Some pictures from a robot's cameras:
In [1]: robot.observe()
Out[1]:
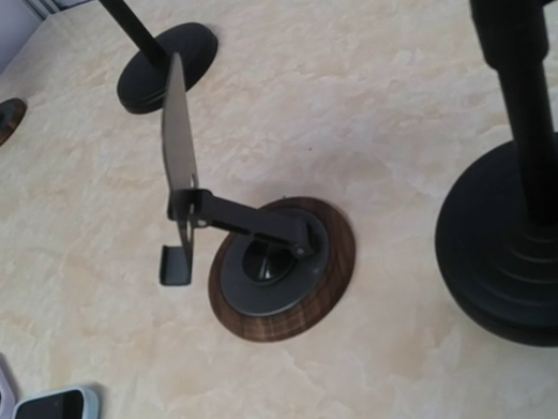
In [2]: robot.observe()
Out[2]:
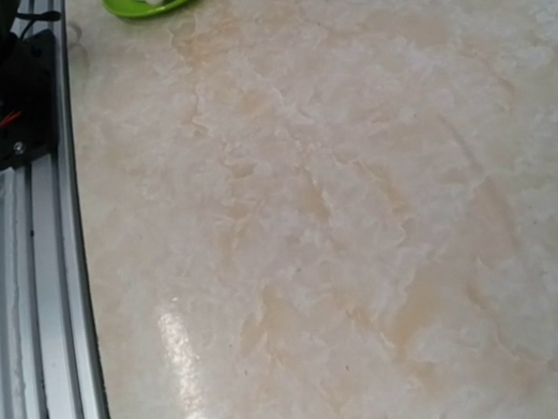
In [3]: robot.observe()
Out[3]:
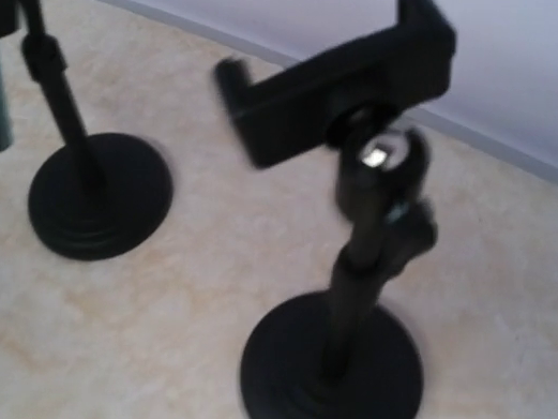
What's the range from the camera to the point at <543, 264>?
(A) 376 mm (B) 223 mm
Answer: A
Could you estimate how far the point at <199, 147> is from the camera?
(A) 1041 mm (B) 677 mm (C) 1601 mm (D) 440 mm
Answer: D
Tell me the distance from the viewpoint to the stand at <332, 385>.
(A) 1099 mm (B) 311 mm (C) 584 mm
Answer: B
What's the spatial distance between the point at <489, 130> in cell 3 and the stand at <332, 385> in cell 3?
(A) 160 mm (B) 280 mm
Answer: B
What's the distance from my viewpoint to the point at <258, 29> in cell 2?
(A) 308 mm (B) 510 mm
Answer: B
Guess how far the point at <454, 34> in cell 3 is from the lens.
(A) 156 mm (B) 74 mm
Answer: A
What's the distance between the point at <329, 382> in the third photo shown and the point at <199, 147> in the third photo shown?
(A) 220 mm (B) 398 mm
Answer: A
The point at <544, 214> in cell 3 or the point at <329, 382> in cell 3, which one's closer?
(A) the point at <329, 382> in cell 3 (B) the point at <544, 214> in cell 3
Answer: A
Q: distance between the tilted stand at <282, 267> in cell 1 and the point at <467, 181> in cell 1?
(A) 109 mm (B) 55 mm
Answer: A
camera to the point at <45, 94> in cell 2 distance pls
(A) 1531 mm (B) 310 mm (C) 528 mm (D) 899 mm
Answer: C
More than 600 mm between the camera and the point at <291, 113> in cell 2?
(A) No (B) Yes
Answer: A
